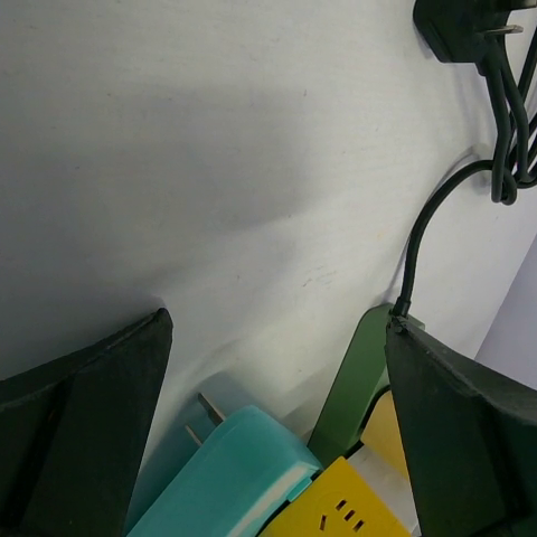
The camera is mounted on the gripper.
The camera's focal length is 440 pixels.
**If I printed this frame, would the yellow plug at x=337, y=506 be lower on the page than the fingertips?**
yes

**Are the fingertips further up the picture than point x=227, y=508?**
yes

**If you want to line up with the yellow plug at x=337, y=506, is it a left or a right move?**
right

